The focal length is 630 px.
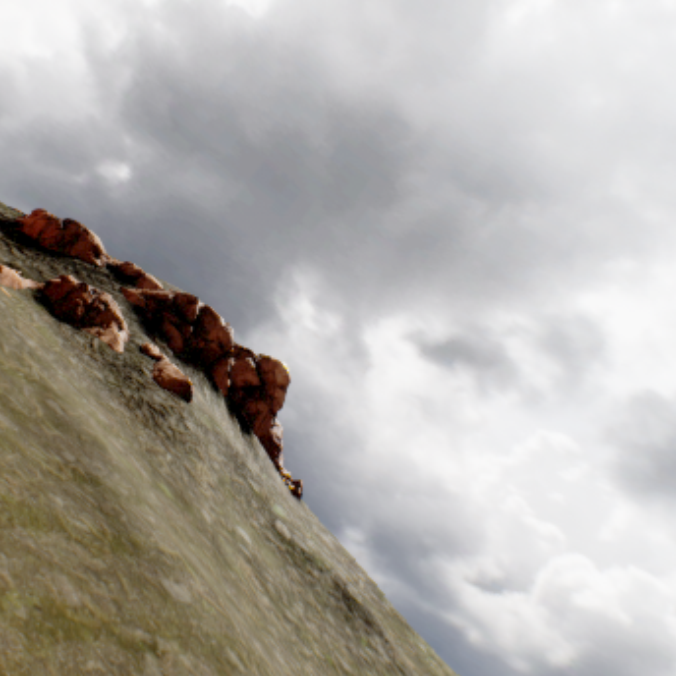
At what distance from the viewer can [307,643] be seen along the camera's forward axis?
28.9 metres

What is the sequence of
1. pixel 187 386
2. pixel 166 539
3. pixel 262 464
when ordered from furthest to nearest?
1. pixel 262 464
2. pixel 187 386
3. pixel 166 539

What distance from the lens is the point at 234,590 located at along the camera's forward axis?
2484 cm

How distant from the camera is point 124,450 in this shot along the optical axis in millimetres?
26835

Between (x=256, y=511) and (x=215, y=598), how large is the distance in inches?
675

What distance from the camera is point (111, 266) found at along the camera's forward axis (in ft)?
169

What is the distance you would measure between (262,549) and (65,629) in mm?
21003

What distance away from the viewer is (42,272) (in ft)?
142

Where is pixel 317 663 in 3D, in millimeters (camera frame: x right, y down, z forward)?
(-1185, 12796, 28168)

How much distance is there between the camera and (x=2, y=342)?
969 inches

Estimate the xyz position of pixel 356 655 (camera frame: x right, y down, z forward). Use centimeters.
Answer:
(46, 1448, 3290)

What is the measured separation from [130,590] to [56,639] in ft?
12.4

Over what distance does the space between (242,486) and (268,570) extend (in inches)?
273

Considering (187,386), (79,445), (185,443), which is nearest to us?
(79,445)

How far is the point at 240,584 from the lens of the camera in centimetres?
2644

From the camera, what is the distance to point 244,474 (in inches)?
1564

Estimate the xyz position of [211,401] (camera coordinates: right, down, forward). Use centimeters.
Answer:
(-985, 449, 4773)

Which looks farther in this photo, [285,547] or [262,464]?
[262,464]

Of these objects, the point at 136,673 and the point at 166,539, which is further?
the point at 166,539

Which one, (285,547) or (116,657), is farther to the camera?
(285,547)

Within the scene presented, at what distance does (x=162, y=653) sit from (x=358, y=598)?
2519 centimetres

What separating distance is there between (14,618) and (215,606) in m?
8.26

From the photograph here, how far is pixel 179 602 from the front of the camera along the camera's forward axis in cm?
1765
